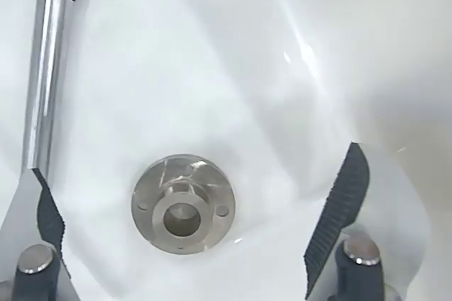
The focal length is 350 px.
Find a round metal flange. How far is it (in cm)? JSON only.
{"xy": [184, 210], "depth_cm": 19.1}
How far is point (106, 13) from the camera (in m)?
0.17
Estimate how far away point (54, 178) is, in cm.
19.0
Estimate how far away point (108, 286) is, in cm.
20.4
